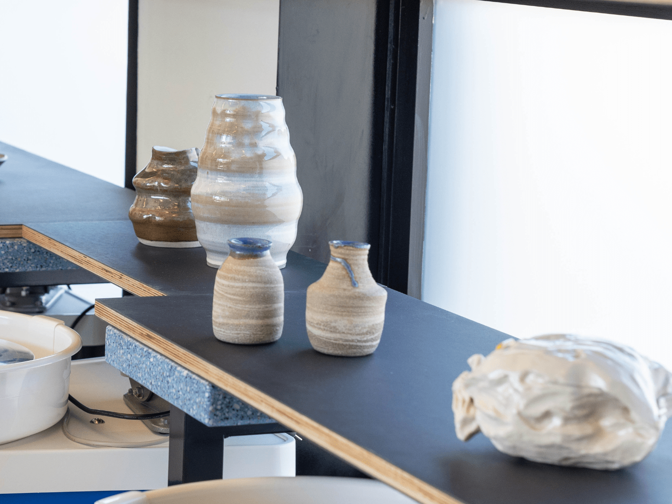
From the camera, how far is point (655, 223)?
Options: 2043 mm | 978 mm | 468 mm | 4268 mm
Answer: 2043 mm
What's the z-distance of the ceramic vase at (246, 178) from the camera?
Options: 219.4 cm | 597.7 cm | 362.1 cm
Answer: 219.4 cm
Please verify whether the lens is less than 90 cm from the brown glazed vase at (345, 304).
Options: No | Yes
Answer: No
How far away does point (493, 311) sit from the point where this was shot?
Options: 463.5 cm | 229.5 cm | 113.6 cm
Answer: 229.5 cm
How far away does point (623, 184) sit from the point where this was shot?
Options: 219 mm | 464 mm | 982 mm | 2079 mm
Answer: 2079 mm
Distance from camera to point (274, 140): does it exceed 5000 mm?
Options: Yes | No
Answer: No
